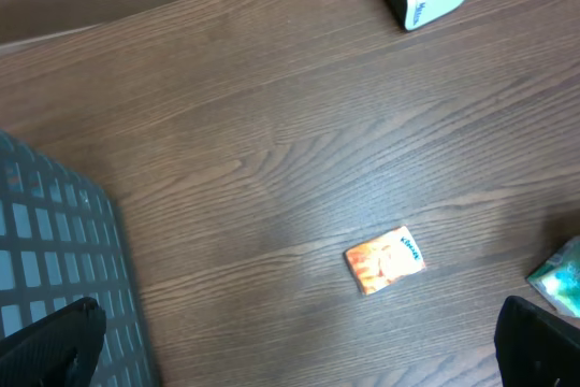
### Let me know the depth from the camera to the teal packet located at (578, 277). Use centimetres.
34.0 cm

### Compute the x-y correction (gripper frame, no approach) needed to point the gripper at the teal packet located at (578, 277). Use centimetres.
28.6 cm to the right and 15.1 cm down

